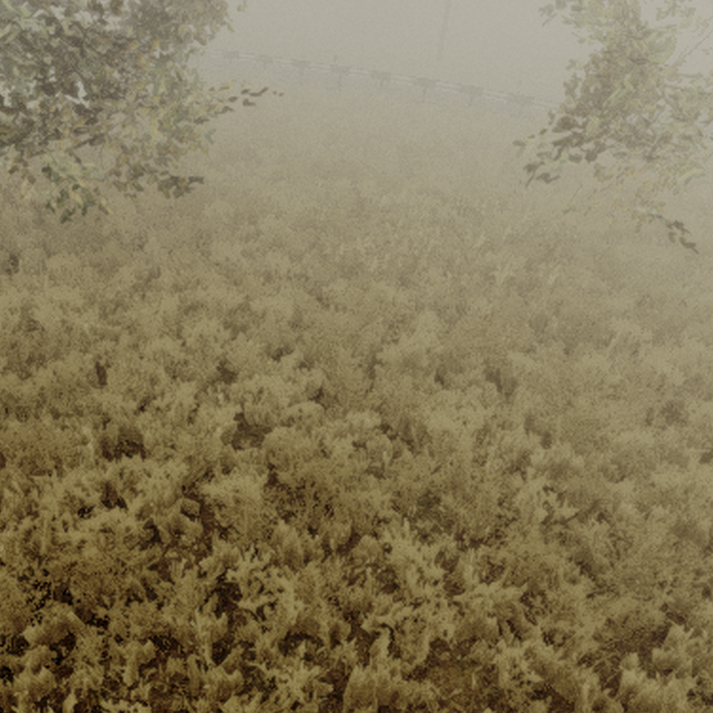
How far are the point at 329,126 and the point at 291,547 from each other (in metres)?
18.0

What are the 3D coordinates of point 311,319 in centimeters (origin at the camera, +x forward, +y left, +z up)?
(827, 63, 45)

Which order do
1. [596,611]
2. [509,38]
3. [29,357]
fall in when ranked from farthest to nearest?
[509,38] → [29,357] → [596,611]

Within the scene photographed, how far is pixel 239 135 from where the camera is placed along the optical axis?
59.0 feet

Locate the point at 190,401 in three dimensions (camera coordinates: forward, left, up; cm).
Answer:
(607, 171, -47)

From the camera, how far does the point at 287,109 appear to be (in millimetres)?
22173

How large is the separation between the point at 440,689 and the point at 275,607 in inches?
51.5

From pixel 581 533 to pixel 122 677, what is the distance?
12.9 feet

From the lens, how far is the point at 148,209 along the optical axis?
40.0 ft

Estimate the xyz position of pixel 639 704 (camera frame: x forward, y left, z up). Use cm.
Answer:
(408, -192, -239)

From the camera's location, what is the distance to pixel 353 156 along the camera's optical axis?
1634cm

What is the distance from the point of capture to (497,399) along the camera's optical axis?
7517 mm

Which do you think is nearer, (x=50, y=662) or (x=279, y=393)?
(x=50, y=662)

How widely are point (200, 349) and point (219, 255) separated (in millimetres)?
2826

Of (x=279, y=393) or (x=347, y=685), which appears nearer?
(x=347, y=685)

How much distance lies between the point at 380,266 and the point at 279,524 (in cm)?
601

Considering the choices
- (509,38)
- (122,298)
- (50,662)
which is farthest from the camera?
(509,38)

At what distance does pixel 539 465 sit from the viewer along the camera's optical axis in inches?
245

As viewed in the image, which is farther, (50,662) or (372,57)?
(372,57)

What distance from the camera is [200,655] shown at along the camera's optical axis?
13.4 ft

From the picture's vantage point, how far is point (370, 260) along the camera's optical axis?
9.68 m
